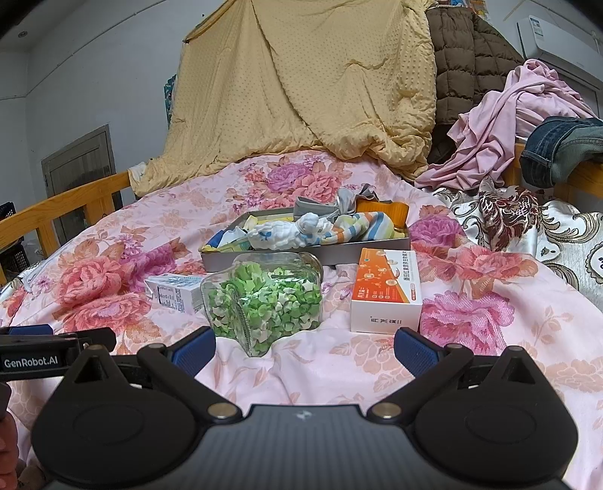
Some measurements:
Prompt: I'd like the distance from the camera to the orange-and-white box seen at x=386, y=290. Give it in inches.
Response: 11.4 inches

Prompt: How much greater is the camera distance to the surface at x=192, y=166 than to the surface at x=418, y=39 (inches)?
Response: 10.6 inches

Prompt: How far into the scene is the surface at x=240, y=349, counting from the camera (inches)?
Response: 11.5 inches

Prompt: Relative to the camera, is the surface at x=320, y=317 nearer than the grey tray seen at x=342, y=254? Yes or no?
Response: yes

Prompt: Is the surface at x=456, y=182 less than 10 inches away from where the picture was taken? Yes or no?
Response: no

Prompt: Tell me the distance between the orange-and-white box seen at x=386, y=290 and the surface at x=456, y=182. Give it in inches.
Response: 16.5 inches

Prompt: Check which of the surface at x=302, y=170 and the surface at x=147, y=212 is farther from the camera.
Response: the surface at x=302, y=170

